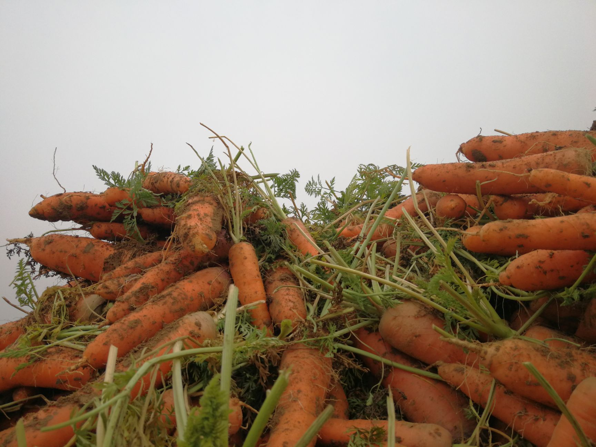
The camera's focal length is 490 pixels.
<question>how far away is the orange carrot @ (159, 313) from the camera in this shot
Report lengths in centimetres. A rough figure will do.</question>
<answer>About 48 cm.</answer>
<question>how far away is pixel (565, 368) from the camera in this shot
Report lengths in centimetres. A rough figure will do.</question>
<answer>About 37 cm.</answer>
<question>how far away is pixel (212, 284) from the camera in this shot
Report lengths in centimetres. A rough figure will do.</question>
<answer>About 53 cm.</answer>
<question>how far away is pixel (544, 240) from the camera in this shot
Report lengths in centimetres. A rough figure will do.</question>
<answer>About 42 cm.</answer>
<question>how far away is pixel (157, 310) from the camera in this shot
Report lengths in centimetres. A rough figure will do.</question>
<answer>About 49 cm.</answer>
